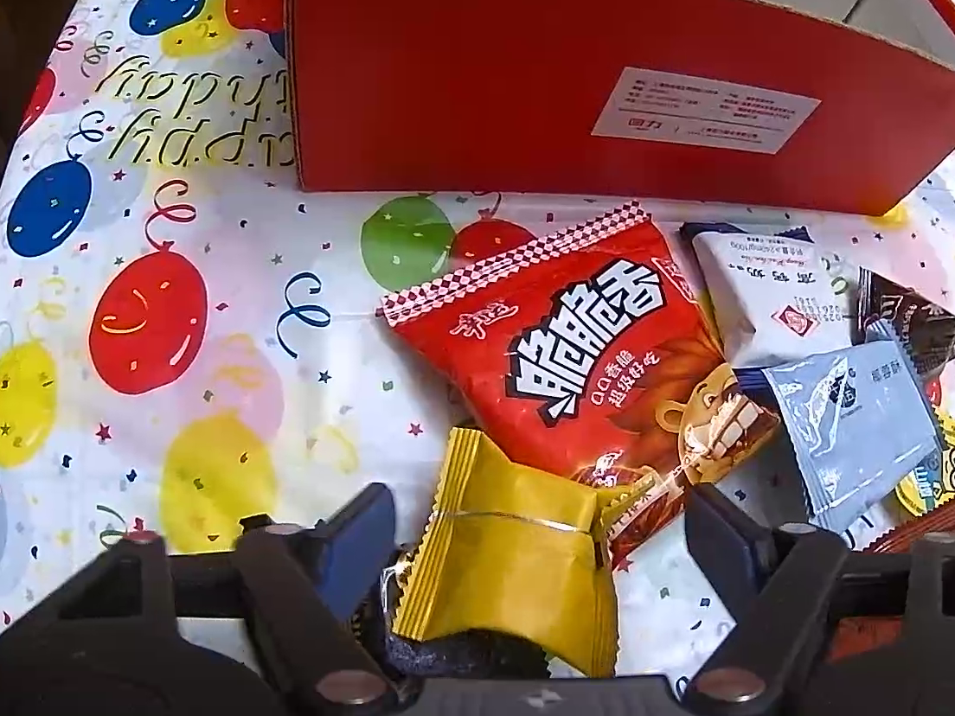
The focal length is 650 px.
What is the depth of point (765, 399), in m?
0.199
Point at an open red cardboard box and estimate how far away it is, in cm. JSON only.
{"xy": [549, 94], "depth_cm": 19.6}
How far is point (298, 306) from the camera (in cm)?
20.5
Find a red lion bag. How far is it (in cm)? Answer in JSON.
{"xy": [592, 362], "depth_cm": 19.4}
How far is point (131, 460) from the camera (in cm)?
17.0
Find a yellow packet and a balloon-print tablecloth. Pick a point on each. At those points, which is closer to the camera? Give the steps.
Yellow packet: at (515, 570), depth ~ 14.4 cm
Balloon-print tablecloth: at (203, 284), depth ~ 20.0 cm
Compare the depths: 14.4 < 20.0
Closer: yellow packet
